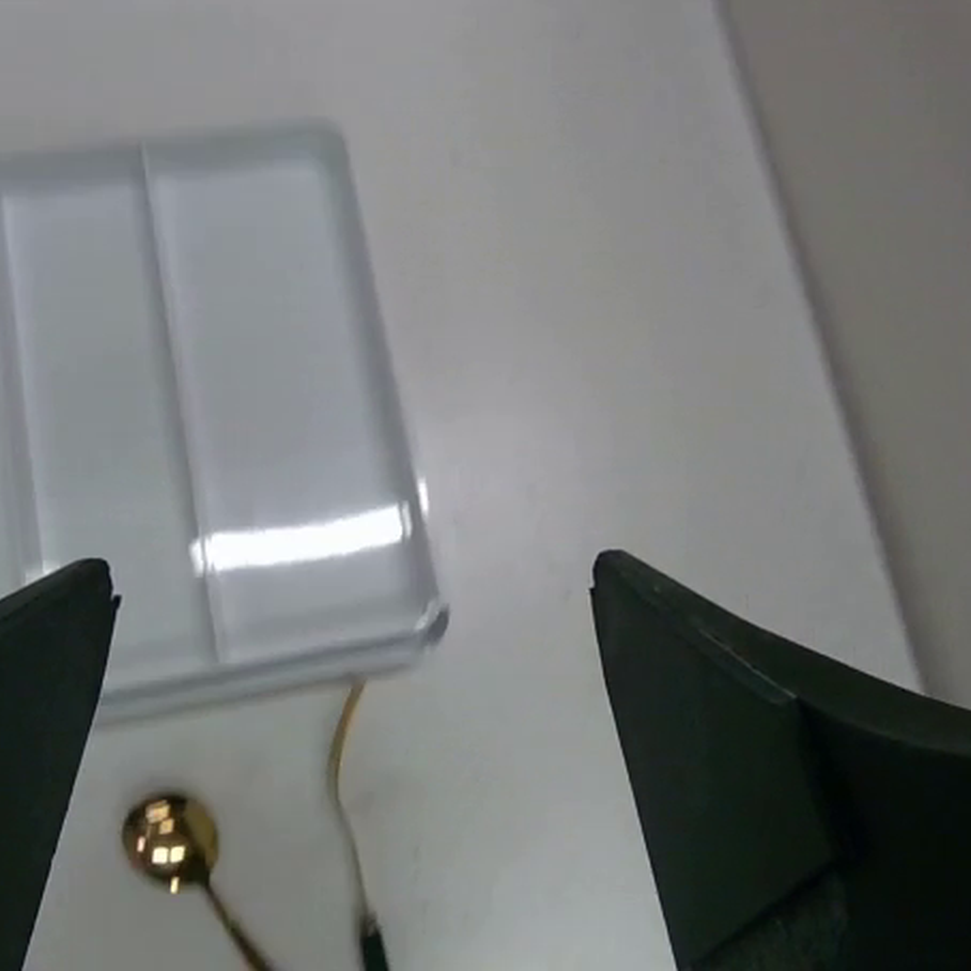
the gold spoon distance from lens: 38.3 centimetres.
TCP lateral offset to the gold spoon: Left 9.1 centimetres.
fingertips to the tray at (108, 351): 31.6 centimetres.
